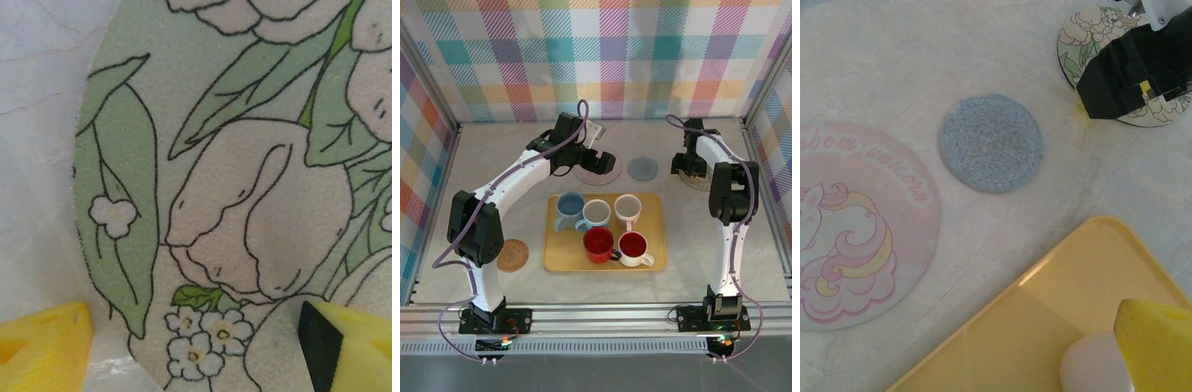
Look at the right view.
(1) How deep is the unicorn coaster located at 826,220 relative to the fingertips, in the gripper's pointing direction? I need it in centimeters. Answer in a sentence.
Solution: The approach-axis offset between the TCP and the unicorn coaster located at 826,220 is 16.3 centimeters.
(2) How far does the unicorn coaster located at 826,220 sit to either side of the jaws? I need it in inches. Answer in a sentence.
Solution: Seen from the wrist camera, the unicorn coaster located at 826,220 is offset from the fingertips by 4.1 inches left.
